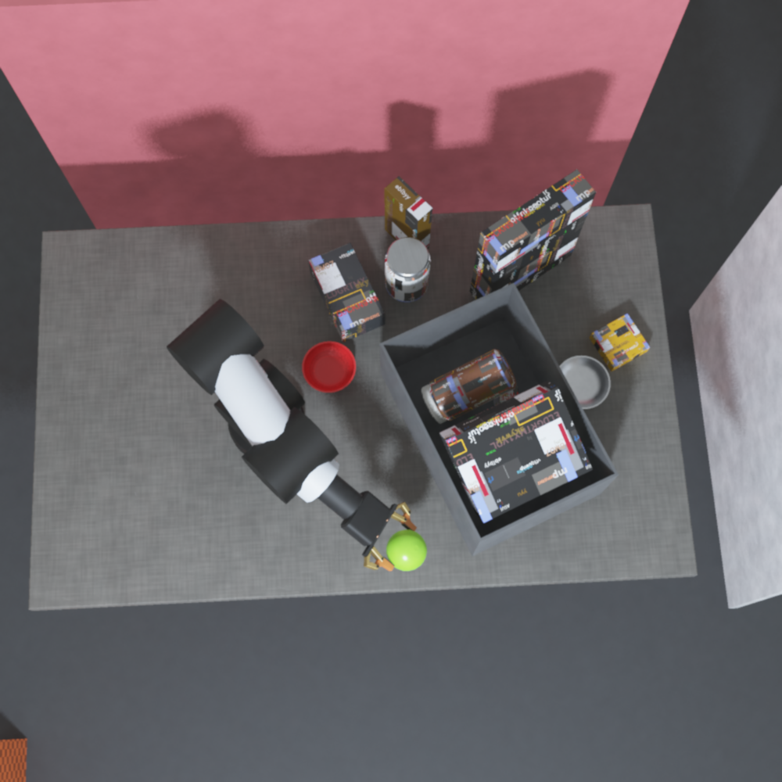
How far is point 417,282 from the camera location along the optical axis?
206.0cm

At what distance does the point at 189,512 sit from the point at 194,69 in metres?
0.80

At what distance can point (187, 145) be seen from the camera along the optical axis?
2318 millimetres

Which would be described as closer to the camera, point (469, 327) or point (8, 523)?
point (469, 327)

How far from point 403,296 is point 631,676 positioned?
1103 millimetres

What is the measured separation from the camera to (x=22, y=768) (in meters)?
2.52

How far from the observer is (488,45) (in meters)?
2.03

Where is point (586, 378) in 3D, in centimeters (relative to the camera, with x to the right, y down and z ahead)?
(36.5, -2.3, 210.7)

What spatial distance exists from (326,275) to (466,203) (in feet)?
2.18

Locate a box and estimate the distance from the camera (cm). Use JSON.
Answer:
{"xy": [407, 213], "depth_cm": 202.1}

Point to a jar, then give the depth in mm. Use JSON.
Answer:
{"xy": [468, 386], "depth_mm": 1952}

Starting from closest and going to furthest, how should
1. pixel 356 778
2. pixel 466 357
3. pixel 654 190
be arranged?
pixel 466 357 < pixel 356 778 < pixel 654 190

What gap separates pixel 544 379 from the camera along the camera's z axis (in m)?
2.05

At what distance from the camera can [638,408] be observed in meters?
2.10

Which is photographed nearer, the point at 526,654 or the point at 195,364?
the point at 195,364

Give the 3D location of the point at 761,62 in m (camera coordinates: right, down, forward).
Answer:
(1.000, -0.886, 3.058)

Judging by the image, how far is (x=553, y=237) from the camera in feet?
6.52

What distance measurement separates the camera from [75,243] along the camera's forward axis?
2184mm

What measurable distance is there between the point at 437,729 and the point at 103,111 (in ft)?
4.98
